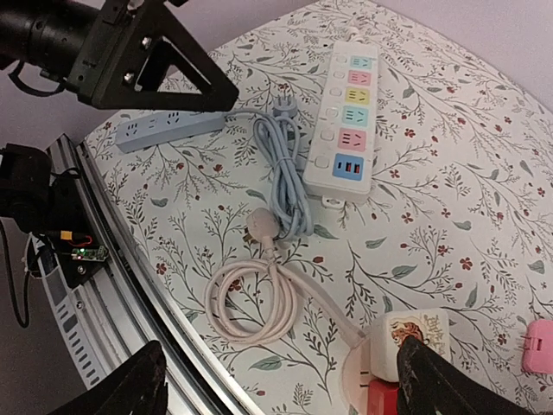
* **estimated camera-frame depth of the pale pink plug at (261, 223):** 30.7 cm
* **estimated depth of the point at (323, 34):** 51.6 cm
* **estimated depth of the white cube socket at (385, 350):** 19.4 cm
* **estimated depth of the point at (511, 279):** 27.7 cm
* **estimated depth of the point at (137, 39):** 12.3 cm
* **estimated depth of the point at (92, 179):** 41.8 cm
